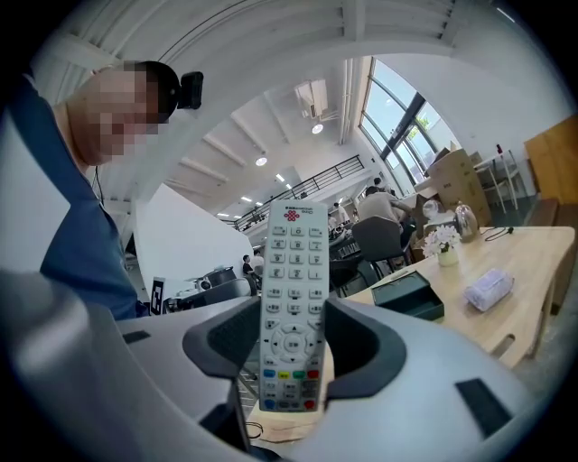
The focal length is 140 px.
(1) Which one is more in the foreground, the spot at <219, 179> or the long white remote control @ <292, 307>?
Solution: The long white remote control @ <292, 307>
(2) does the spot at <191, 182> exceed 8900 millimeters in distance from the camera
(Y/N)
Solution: N
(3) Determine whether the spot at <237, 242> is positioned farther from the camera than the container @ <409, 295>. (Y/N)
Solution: Y
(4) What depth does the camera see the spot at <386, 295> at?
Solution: Roughly 48.3 centimeters
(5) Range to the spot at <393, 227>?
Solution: Roughly 95.4 centimeters
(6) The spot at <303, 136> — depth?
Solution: Roughly 551.5 centimeters
